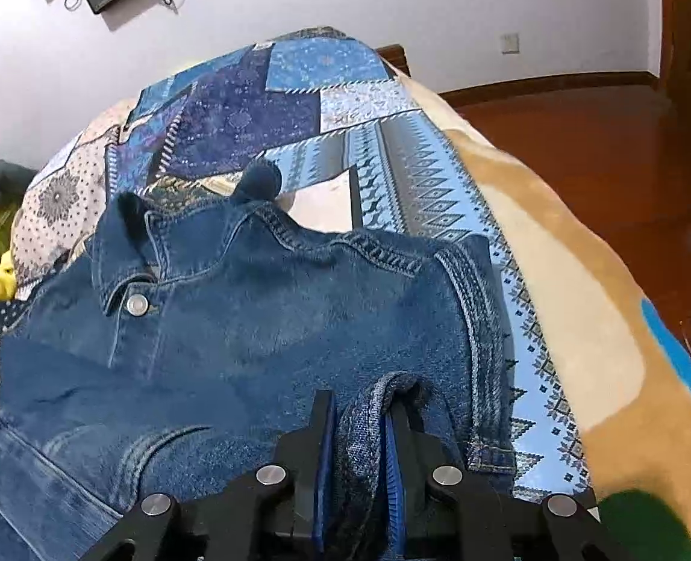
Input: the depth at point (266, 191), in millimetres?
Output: 279 millimetres
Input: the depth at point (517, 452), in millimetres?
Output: 120 millimetres
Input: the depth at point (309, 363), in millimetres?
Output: 165 millimetres
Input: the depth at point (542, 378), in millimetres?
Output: 139 millimetres
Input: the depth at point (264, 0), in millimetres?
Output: 1037 millimetres
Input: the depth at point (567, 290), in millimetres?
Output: 169 millimetres
